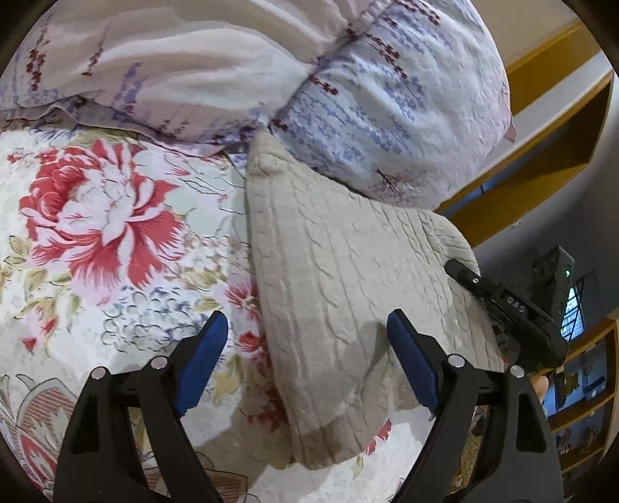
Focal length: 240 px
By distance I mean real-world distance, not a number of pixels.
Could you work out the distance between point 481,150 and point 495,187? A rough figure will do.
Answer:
145 cm.
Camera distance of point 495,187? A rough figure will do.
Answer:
129 cm.
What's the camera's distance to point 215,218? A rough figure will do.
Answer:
16 cm.
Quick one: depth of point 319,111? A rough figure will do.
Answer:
23 cm.
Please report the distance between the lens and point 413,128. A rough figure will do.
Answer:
26 cm.
